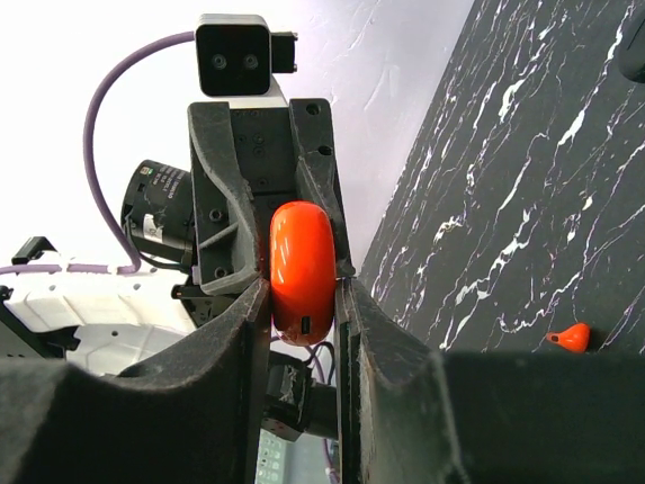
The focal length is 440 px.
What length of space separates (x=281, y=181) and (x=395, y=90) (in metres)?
0.514

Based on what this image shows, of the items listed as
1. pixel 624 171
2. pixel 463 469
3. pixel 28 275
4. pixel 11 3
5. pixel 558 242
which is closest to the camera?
pixel 463 469

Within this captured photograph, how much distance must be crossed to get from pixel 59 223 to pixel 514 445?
861mm

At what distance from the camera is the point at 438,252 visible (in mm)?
472

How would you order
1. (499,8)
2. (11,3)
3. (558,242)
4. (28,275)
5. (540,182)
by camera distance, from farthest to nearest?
1. (11,3)
2. (499,8)
3. (28,275)
4. (540,182)
5. (558,242)

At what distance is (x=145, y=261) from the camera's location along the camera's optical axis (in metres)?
0.373

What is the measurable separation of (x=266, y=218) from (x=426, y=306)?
0.276 meters

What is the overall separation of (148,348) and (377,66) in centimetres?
50.7

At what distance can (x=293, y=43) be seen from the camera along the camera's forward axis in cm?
25.6

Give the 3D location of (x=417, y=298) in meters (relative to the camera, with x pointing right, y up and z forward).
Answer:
(0.104, -0.062, 0.488)

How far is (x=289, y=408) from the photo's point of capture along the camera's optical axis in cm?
48.8

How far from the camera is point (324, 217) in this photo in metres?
0.145

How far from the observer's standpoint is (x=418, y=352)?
0.083m

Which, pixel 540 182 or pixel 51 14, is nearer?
pixel 540 182

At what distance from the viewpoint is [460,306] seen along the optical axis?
0.386 m

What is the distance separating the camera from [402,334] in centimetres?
9.3

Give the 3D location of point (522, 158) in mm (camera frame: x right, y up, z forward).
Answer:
(166, 69, 361)

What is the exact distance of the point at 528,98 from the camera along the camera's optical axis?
383mm

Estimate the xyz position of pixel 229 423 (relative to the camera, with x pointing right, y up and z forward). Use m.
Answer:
(-0.015, -0.029, 0.072)

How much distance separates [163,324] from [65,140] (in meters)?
0.465

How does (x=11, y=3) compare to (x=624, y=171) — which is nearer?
(x=624, y=171)

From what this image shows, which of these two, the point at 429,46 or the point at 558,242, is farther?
the point at 429,46

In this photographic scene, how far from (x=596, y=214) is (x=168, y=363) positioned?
10.53 inches
